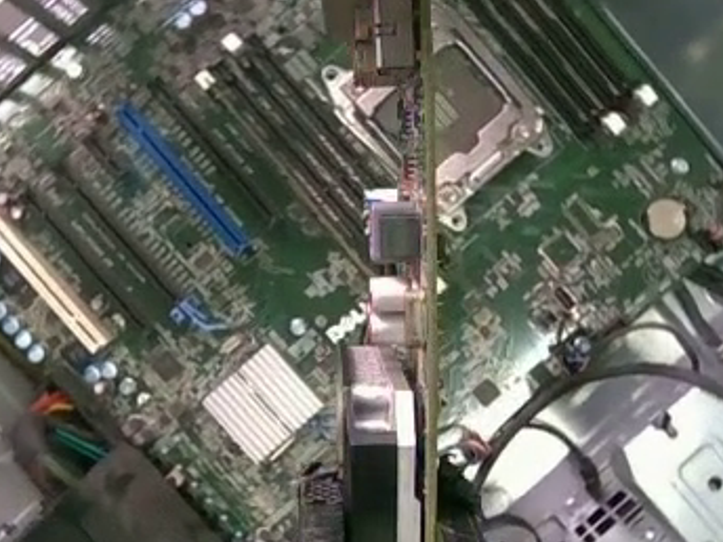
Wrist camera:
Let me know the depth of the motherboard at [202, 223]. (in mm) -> 402
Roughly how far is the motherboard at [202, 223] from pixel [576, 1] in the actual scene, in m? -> 0.214
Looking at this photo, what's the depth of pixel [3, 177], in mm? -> 397
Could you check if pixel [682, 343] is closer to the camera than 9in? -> nope
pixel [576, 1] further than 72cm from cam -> nope
